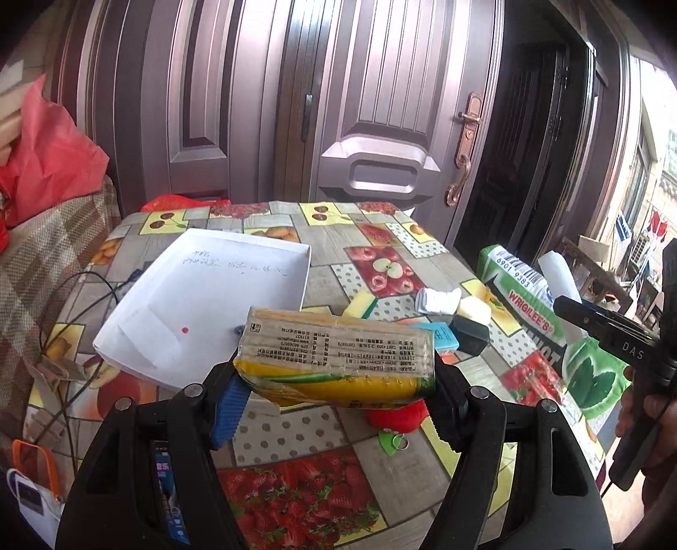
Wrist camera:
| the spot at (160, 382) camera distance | 8.6 in |
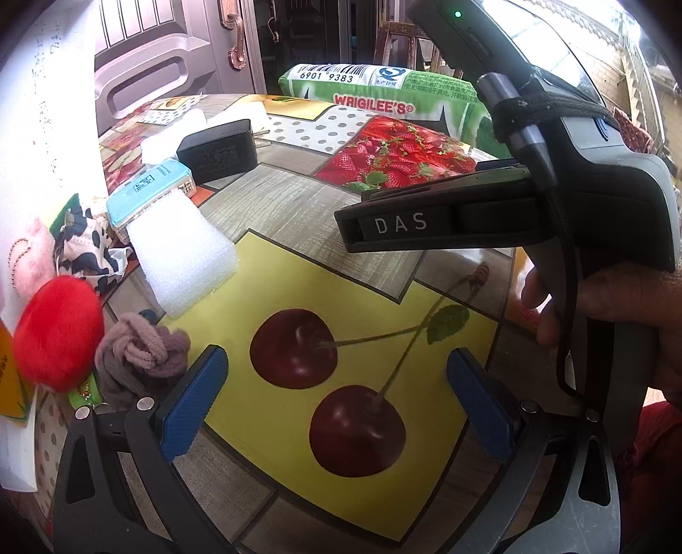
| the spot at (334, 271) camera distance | 5.6 in |
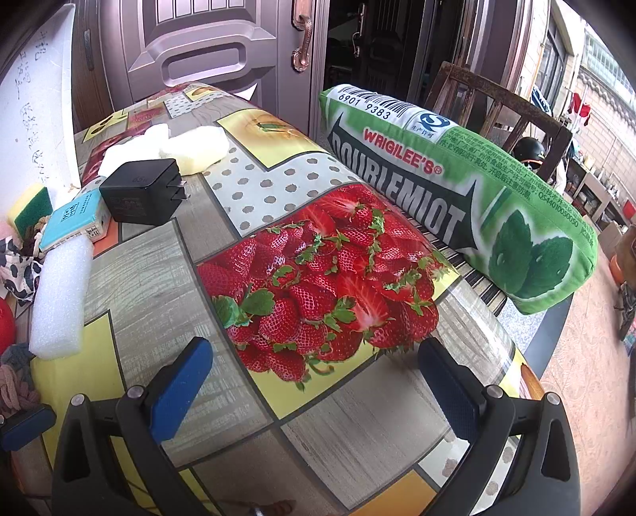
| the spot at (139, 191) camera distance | 5.1 in |
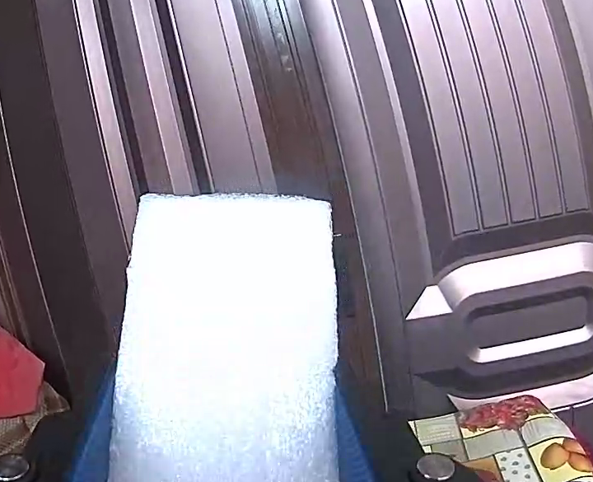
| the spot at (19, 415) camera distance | 30.2 in |
